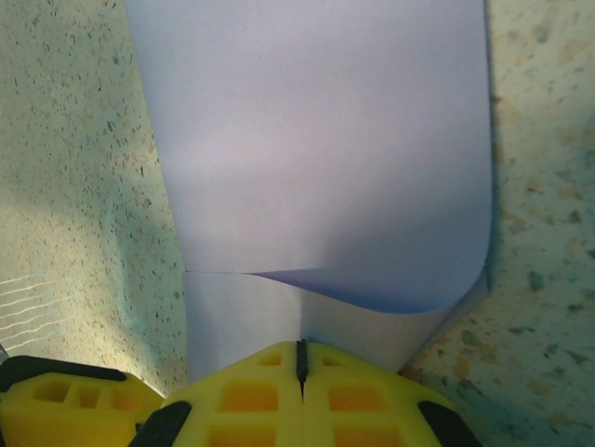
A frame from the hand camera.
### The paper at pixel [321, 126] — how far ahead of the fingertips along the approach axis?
approximately 0.5 inches

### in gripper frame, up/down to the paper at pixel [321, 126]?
2.2 inches up

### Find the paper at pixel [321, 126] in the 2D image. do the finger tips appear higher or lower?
lower

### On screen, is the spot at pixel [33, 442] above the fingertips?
no

